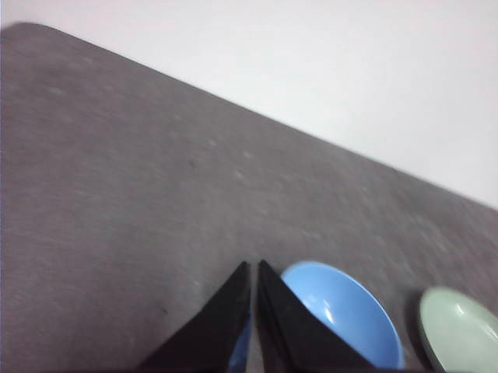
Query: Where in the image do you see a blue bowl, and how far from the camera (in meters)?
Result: column 342, row 315, 0.38 m
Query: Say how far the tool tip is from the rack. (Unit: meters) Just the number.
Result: not in view
